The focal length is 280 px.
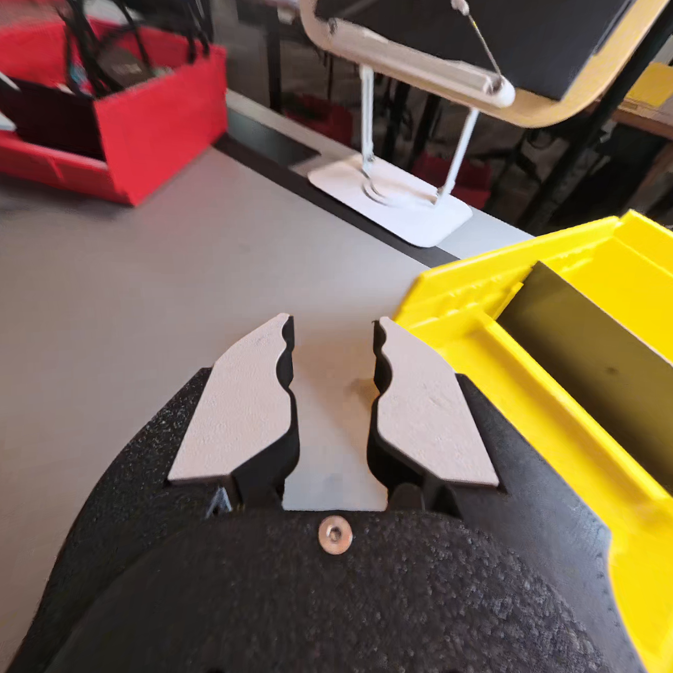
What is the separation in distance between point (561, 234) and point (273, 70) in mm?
2627

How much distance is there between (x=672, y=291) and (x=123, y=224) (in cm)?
56.9

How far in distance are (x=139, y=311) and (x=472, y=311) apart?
30.0cm

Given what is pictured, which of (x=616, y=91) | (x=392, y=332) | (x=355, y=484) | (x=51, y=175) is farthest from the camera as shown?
(x=616, y=91)

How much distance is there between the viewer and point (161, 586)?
0.043 m

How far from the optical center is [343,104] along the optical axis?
2.840 meters

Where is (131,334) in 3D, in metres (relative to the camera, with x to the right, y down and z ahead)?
(-0.174, -0.002, 0.242)

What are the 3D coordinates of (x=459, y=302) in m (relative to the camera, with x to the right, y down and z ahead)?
(0.098, -0.027, 0.225)

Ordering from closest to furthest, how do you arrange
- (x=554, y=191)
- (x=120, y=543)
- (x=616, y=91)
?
1. (x=120, y=543)
2. (x=616, y=91)
3. (x=554, y=191)

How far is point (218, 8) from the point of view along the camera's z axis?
425.6cm

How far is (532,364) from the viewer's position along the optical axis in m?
0.267

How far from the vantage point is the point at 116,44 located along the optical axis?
0.394m

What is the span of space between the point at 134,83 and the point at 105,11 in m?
0.577

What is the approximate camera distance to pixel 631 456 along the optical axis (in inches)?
9.00

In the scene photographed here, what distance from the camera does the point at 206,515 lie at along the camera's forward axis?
0.055m

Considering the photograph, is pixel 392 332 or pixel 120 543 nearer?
pixel 120 543

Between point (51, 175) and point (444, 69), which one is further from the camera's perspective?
point (51, 175)

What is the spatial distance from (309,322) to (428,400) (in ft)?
0.666

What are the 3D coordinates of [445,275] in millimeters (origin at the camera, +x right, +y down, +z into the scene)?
(72, -40, 186)

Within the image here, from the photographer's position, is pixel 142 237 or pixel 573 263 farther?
pixel 142 237

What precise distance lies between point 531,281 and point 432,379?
0.222 meters

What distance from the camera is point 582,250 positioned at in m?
0.273

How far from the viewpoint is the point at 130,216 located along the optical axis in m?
0.330
